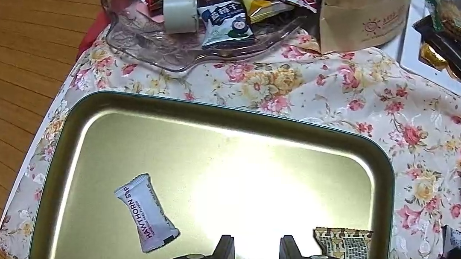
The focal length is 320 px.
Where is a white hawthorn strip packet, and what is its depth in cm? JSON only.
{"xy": [146, 212], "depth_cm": 25.9}
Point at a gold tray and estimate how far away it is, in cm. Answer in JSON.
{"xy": [211, 146], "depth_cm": 28.8}
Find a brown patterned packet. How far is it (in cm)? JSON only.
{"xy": [345, 246], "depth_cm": 25.5}
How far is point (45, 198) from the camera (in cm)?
24.3
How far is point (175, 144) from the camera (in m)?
0.287
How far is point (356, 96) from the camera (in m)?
0.300
